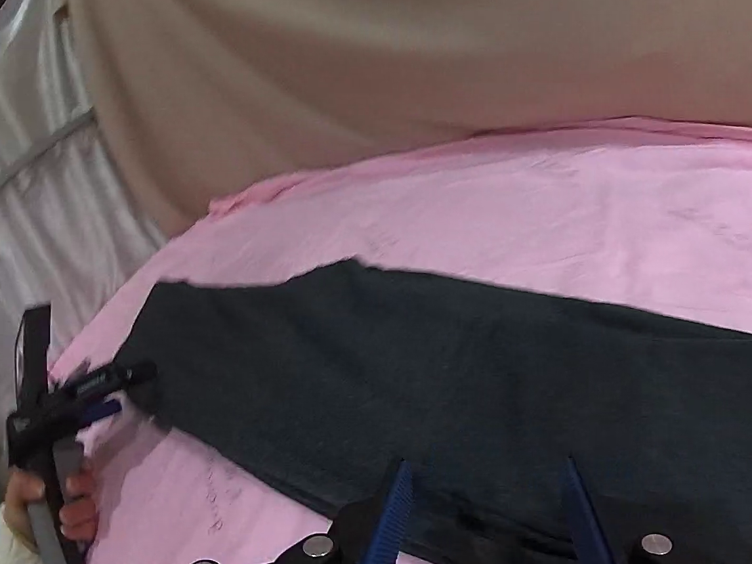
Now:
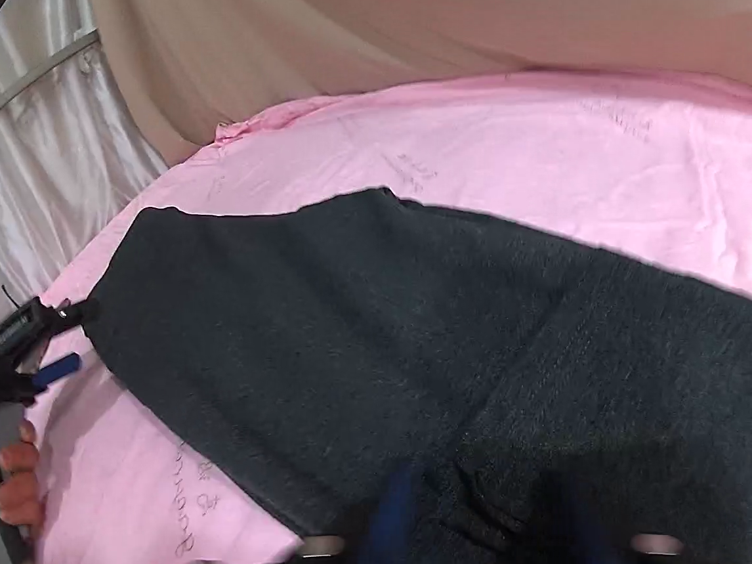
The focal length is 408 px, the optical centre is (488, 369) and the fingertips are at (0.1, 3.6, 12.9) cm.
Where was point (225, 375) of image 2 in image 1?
[240, 406]
